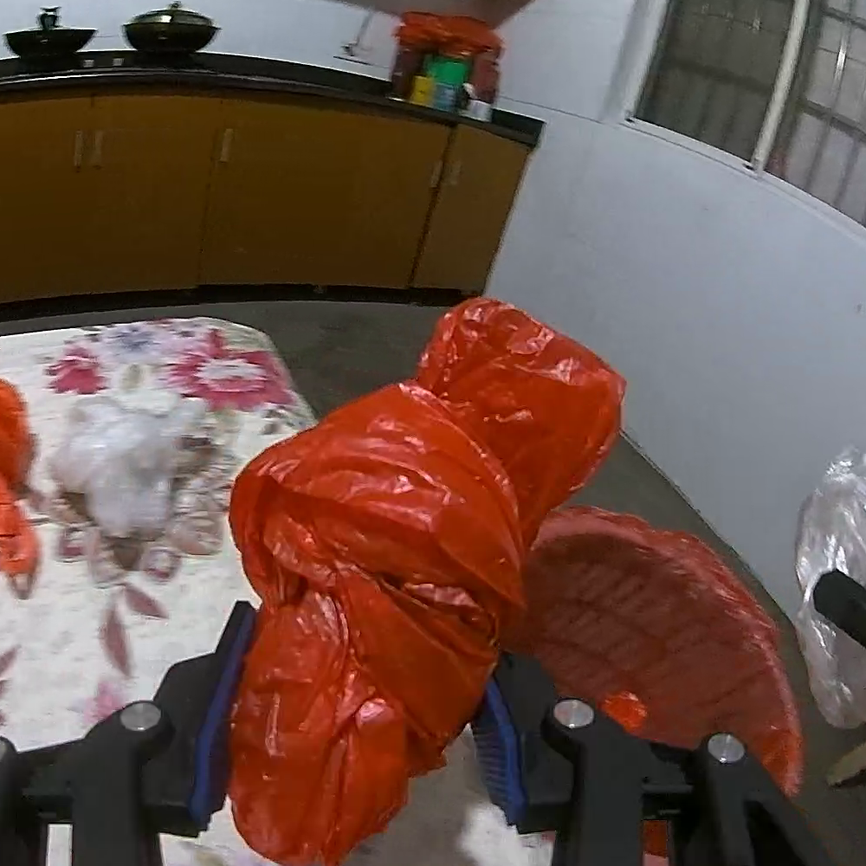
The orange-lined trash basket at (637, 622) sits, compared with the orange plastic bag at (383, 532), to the right in the photo.
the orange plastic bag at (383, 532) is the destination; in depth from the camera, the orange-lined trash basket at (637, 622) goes closer
